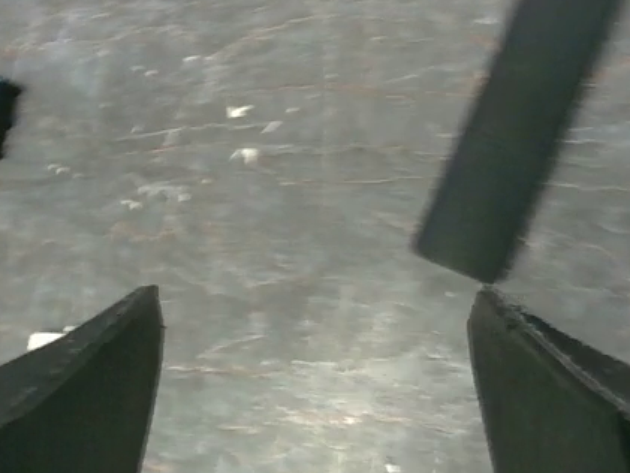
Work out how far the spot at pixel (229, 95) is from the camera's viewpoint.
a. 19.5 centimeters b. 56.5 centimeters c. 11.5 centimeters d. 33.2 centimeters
d. 33.2 centimeters
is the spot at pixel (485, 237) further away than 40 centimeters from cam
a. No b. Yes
a. No
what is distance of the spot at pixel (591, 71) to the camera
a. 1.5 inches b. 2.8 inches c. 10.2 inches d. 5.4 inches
c. 10.2 inches
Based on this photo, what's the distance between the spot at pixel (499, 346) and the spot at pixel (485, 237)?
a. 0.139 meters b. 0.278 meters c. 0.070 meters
a. 0.139 meters
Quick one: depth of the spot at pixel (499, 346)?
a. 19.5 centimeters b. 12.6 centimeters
b. 12.6 centimeters
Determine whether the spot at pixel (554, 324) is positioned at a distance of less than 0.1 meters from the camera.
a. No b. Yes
a. No
